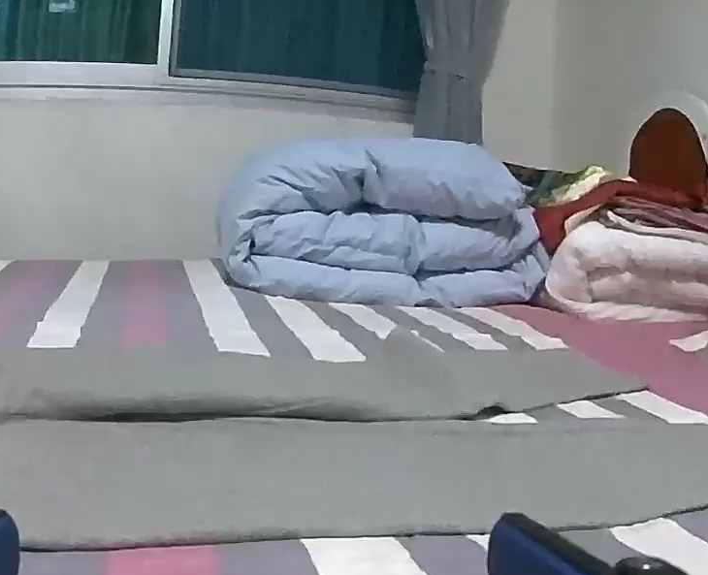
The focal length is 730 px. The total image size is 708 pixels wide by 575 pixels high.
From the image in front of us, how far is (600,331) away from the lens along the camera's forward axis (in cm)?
107.2

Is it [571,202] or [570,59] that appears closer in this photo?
[571,202]

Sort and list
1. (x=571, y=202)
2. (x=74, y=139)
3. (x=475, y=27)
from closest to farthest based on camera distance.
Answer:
(x=571, y=202) < (x=74, y=139) < (x=475, y=27)

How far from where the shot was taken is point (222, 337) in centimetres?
82.2

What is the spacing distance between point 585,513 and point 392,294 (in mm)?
720

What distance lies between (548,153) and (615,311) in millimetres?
1186

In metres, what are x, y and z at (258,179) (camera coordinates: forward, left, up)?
(1.129, 0.148, 0.171)

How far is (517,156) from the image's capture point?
2.250 metres

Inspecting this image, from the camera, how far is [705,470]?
527 mm

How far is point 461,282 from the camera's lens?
46.98 inches

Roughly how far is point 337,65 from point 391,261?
43.83 inches

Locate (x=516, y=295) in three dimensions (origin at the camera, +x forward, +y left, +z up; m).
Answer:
(1.221, -0.279, -0.010)

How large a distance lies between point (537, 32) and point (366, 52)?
1.917ft

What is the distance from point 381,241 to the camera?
3.806 feet

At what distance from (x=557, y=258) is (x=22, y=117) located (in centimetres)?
140.0

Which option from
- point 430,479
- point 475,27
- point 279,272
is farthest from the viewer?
point 475,27

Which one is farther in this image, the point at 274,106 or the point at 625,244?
the point at 274,106

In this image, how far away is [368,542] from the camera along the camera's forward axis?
1.254 ft

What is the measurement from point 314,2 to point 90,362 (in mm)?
1708

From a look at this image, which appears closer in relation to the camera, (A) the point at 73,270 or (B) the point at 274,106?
(A) the point at 73,270

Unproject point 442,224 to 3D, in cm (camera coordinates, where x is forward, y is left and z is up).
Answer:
(119.5, -14.8, 10.5)

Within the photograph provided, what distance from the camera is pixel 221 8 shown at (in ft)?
6.386

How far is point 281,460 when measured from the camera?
18.84 inches
